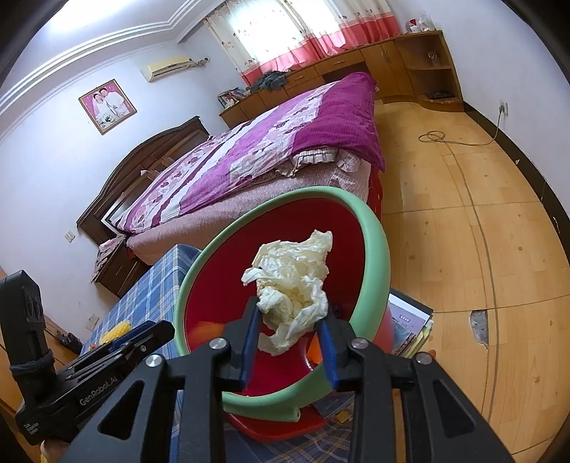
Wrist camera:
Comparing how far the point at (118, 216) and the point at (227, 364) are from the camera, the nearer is the point at (227, 364).
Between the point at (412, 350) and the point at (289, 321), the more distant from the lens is the point at (412, 350).
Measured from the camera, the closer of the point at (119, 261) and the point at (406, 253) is the point at (406, 253).
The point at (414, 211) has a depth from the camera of 87 centimetres.
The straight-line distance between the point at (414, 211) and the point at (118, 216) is 237 centimetres.
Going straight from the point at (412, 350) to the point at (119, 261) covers 201 centimetres.
